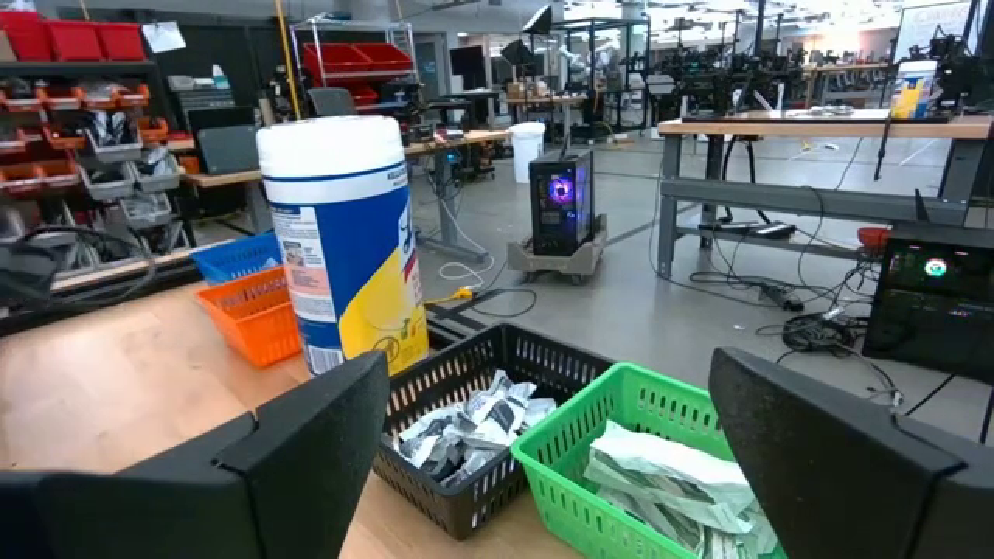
Fingertips to the black bin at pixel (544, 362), what's the distance?
27.2 centimetres.
